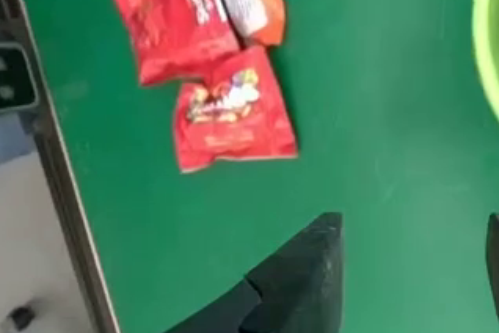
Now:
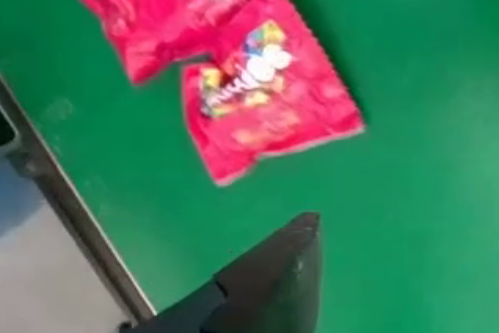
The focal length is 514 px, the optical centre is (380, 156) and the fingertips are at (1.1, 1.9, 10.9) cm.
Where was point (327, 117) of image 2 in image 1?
[272, 141]
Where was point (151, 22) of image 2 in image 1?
[169, 48]
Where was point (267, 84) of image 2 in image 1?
[238, 109]
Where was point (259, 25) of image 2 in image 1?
[244, 69]
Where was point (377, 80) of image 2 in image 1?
[314, 124]
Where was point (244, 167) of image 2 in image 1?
[205, 163]
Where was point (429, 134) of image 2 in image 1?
[341, 168]
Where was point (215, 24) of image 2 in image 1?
[214, 60]
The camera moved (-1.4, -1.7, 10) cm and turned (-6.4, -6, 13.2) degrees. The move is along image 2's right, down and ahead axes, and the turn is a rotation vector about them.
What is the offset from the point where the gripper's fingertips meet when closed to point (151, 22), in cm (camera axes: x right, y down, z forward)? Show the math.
Match in image 1: (169, 48)
Lens distortion: small
Corrected for the turn = (169, 48) rotated by (6.4, 6, -13.2) degrees = (200, 37)
Shift in x = 200 - 151 = 49 px
Pixels from centre = 200 - 380 = -180 px
Depth = (focal length × move right - pixels from centre × move ahead) / shift = (514 × (-1.4) - (-180) × 10) / 49 = (-719.6 - (-1800)) / 49 = 1080.4 / 49 = 22.0 cm
Right of the camera = (x - centre x) × depth / focal length = (151 - 380) × 22.0 / 514 = -9.8 cm
Down from the camera = (y - centre y) × depth / focal length = (22 - 156) × 22.0 / 514 = -5.7 cm
Offset = (right, down, depth) - fingertips = (-9.8, -5.7, 22.0) - (1.1, 1.9, 10.9) = (-10.9, -7.6, 11.1) cm
If I closed now, would that point be between the fingertips? no
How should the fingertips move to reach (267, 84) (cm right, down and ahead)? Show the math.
Match in image 1: (238, 109)
Lens distortion: small, but there's too little parallax to triangulate reliably
Depth ≈ 22.0 cm
Right of the camera = (x - centre x) × depth / focal length = (267 - 380) × 22.0 / 514 = -4.8 cm
Down from the camera = (y - centre y) × depth / focal length = (84 - 156) × 22.0 / 514 = -3.1 cm
Offset = (right, down, depth) - fingertips = (-4.8, -3.1, 22.0) - (1.1, 1.9, 10.9) = (-5.9, -5.0, 11.1) cm
If I closed now, would that point be between the fingertips? no
